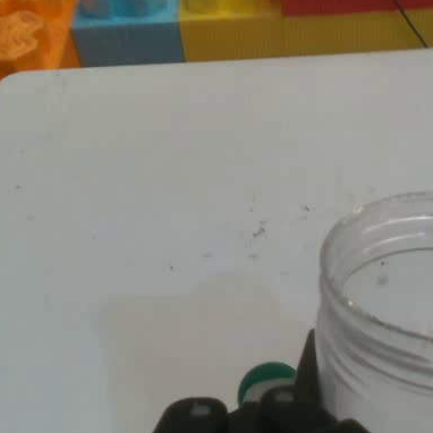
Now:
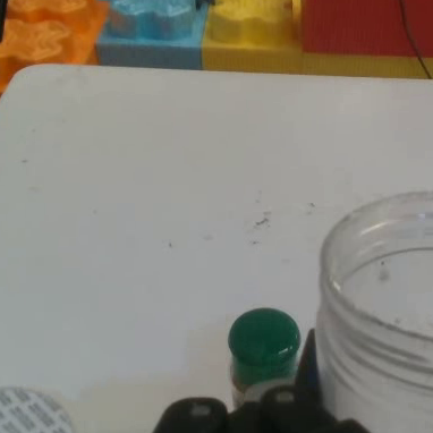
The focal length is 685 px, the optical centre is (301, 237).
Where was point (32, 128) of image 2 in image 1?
[20, 149]
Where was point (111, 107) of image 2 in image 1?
[96, 115]
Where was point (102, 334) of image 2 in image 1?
[116, 371]
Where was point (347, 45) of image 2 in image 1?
[328, 6]
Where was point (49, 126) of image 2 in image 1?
[36, 144]
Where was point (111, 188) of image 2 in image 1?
[107, 209]
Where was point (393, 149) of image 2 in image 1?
[382, 135]
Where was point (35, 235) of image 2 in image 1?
[39, 269]
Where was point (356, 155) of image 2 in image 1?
[346, 147]
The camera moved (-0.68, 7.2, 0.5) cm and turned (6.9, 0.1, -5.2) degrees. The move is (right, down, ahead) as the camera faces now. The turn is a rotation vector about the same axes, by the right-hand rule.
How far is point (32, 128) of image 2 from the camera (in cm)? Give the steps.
Same point in image 1: (20, 149)
Lens distortion: small
Without the rotation = (20, 149) rotated by (-6.9, -0.1, 5.2) degrees = (27, 207)
Disparity in y = 207 − 128 = 79 px
Pixels from centre = 207 − 237 = -30 px
Depth = (focal length × move down − pixels from centre × move ahead) ÷ disparity = (685 × 7.2 − (-30) × 0.5) ÷ 79 = (4932 − (-15)) ÷ 79 = 4947 ÷ 79 = 62.6 cm
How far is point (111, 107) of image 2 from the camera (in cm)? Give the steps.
Same point in image 1: (96, 115)
Lens distortion: small
Without the rotation = (96, 115) rotated by (-6.9, -0.1, 5.2) degrees = (106, 181)
Disparity in y = 181 − 107 = 74 px
Pixels from centre = 181 − 237 = -56 px
Depth = (focal length × move down − pixels from centre × move ahead) ÷ disparity = (685 × 7.2 − (-56) × 0.5) ÷ 74 = (4932 − (-28)) ÷ 74 = 4960 ÷ 74 = 67.0 cm
